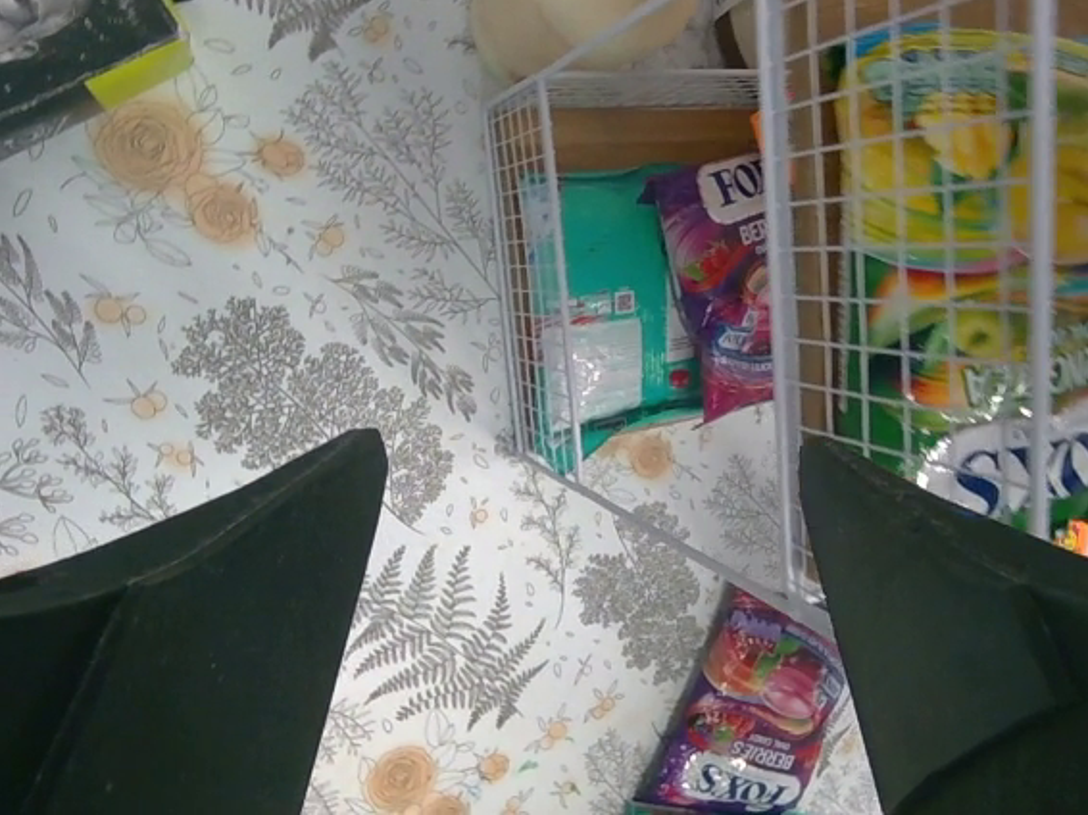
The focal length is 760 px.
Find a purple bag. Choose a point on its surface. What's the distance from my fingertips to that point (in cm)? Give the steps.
Where the fingertips would meet: pixel (589, 452), depth ≈ 14.9 cm
Purple bag: pixel (712, 208), depth ≈ 40.4 cm
Ahead = object depth − fingertip depth = 40.4 − 14.9 = 25.5 cm
Right of the fingertips ≈ 6.3 cm
Down from the fingertips ≈ -9.9 cm
Total distance = √(ahead² + right² + down²) = √(25.5² + 6.3² + (-9.9)²) = 28.1 cm
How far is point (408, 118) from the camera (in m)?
0.393
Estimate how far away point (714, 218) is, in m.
0.405
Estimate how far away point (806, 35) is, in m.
0.205
